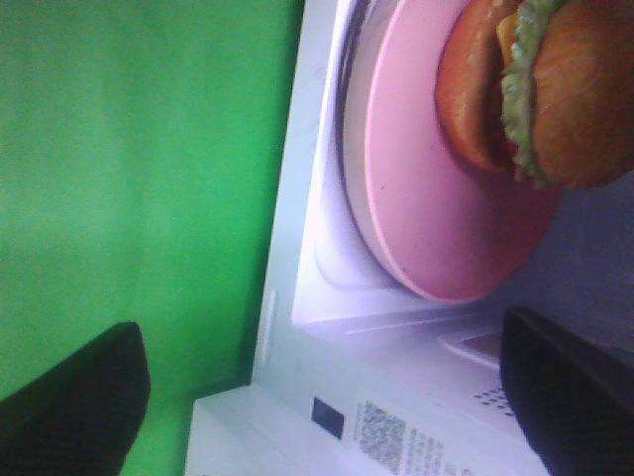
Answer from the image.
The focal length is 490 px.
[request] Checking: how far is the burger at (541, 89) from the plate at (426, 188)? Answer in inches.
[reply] 3.2 in.
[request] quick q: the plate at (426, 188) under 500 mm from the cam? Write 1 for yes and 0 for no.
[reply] 1
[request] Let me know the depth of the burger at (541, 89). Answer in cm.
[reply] 23.8 cm.
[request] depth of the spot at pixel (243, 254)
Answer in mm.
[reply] 270 mm.
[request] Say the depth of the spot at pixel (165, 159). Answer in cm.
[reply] 23.1 cm.
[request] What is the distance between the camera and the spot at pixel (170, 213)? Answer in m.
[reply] 0.236 m.
